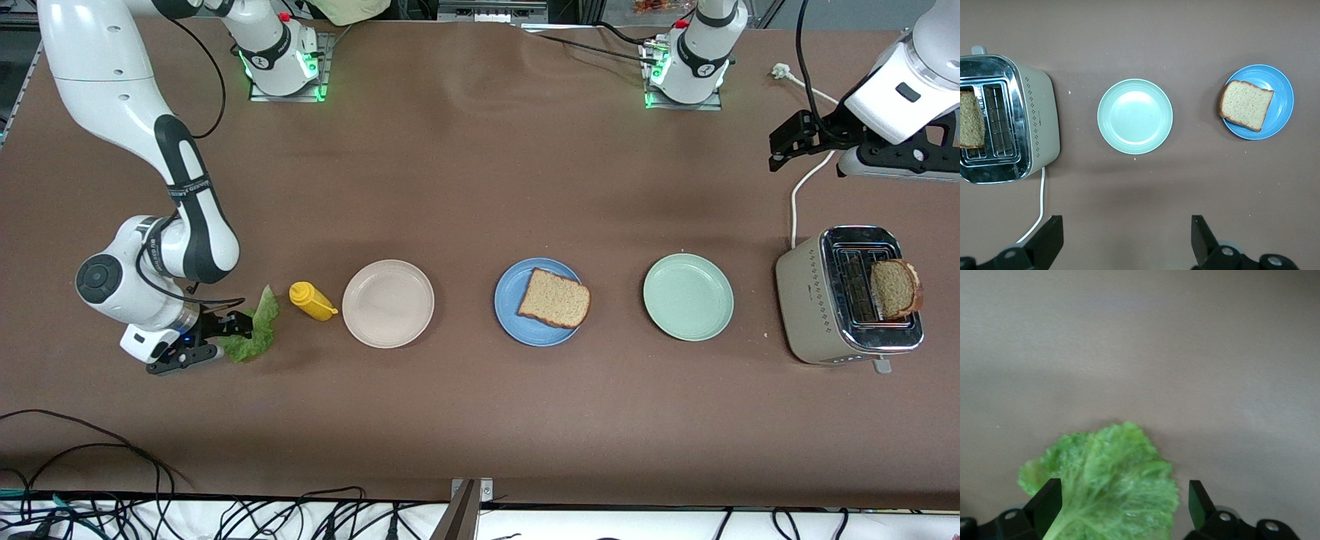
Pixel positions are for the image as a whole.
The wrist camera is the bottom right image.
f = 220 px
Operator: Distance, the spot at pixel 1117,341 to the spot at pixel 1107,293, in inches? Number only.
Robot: 1.6
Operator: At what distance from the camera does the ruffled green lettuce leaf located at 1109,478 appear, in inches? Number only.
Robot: 6.6
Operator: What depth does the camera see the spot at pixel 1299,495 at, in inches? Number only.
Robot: 7.2
